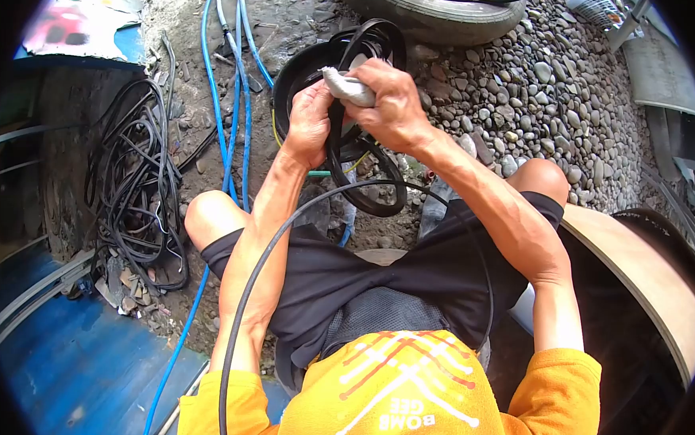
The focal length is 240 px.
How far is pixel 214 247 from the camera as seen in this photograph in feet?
1.017

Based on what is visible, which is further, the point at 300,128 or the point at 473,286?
the point at 473,286

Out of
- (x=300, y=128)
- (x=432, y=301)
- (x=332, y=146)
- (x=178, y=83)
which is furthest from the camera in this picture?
(x=178, y=83)

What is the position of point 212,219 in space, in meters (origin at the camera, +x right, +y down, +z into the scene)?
(-0.189, 0.001, 0.305)

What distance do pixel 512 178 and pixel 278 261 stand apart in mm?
372

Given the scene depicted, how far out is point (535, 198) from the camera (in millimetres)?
268

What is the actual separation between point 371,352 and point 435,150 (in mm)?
239

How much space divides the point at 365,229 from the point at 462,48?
655 millimetres

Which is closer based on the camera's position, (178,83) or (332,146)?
(332,146)

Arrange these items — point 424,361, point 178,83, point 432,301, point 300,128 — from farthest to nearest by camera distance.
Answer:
1. point 178,83
2. point 432,301
3. point 300,128
4. point 424,361

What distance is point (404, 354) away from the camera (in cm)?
23.7

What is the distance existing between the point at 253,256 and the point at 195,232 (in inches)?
4.35

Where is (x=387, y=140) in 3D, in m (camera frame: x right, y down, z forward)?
(0.043, -0.084, 0.255)

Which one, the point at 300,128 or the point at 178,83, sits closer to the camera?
the point at 300,128

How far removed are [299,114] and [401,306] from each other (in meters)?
0.306

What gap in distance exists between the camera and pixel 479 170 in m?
0.241

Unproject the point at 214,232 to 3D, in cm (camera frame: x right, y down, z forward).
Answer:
(-18.5, 1.9, 30.4)

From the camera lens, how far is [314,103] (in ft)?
0.896

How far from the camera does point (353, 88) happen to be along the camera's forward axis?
0.242 metres

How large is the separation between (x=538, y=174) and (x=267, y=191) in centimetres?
37.4

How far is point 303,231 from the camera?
424mm

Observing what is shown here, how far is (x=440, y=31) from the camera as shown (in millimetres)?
476

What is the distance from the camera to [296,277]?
1.222ft
